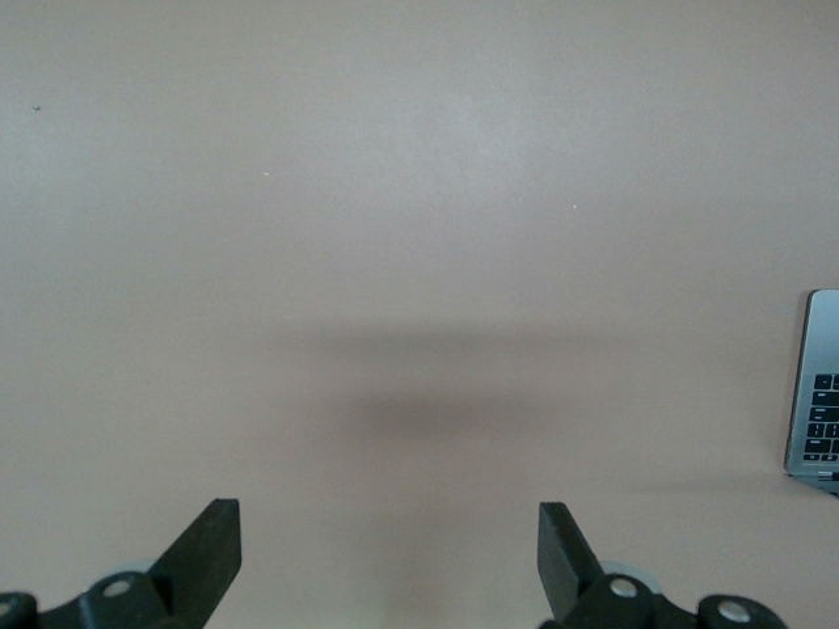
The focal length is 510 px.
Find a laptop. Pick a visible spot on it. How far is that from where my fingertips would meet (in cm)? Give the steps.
Where the fingertips would meet: pixel (391, 512), depth ~ 16.4 cm
Laptop: pixel (810, 461), depth ~ 56.5 cm
Ahead = object depth - fingertip depth = 56.5 - 16.4 = 40.1 cm
Right of the fingertips ~ 44.5 cm
Down from the fingertips ~ 9.7 cm
Total distance = sqrt(ahead**2 + right**2 + down**2) = sqrt(40.1**2 + 44.5**2 + 9.7**2) = 60.7 cm
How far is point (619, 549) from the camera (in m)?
0.601
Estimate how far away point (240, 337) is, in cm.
58.2
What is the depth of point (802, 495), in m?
0.576
